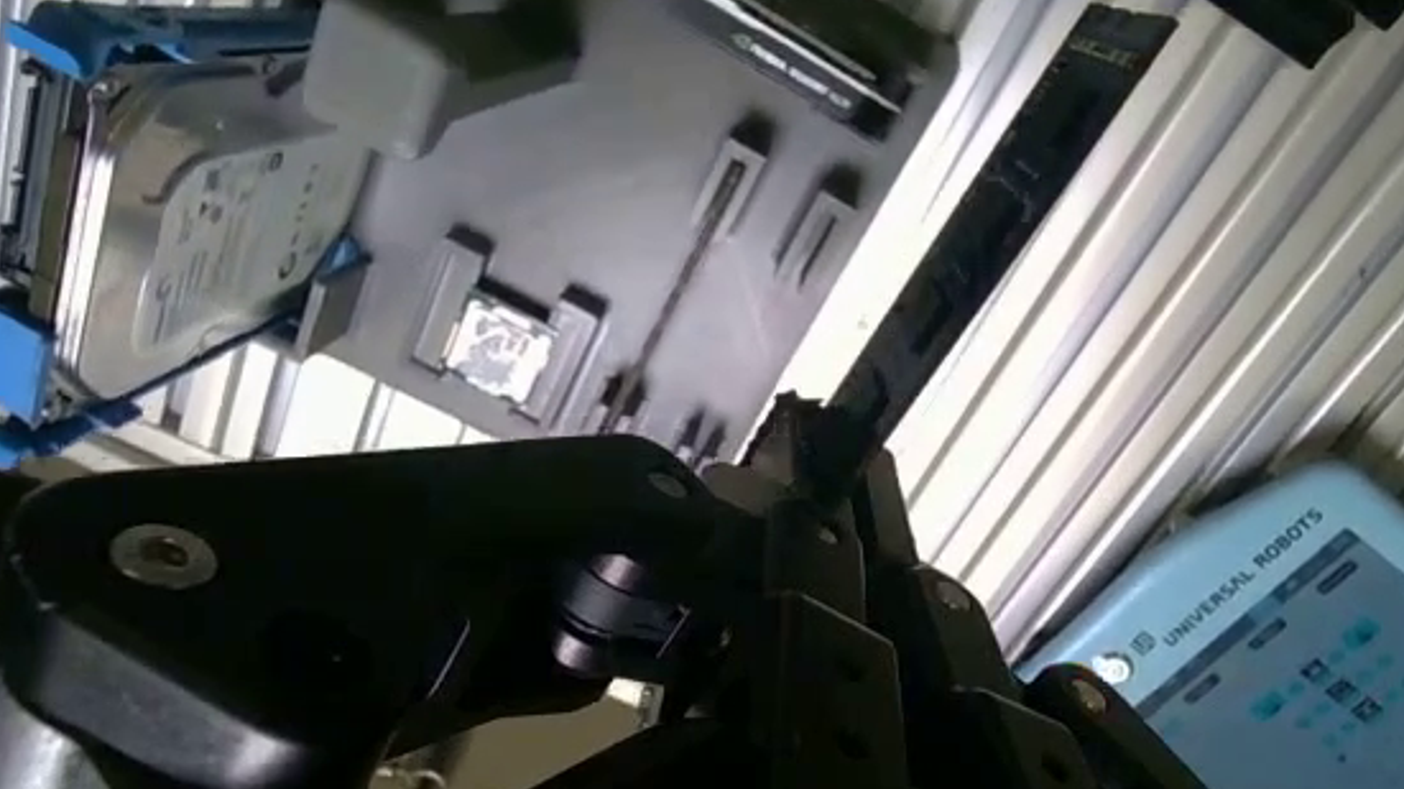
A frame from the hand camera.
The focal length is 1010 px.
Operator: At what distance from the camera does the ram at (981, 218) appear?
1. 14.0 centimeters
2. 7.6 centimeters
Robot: 1
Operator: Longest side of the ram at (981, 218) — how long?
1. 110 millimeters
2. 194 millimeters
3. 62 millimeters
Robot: 3
